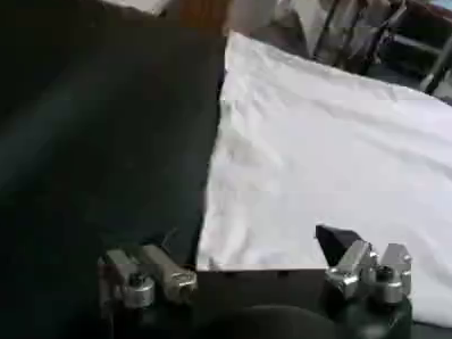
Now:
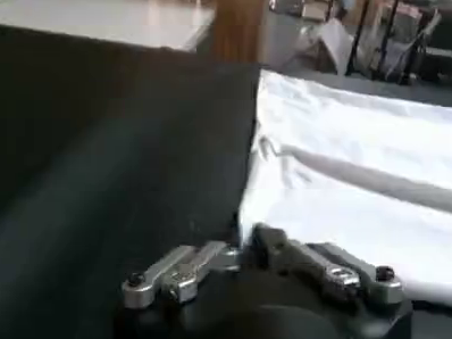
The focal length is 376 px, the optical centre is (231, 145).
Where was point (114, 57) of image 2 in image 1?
[81, 11]
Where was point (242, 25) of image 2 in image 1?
out of view
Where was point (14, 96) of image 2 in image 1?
out of view
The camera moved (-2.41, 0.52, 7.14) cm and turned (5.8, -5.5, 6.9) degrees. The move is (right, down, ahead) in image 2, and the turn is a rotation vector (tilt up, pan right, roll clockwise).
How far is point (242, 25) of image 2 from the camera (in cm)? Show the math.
Same point in image 1: out of view, so can't triangulate
Depth ≈ 101.0 cm
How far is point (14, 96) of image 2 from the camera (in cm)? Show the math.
Same point in image 1: out of view, so can't triangulate
Depth ≈ 36.4 cm
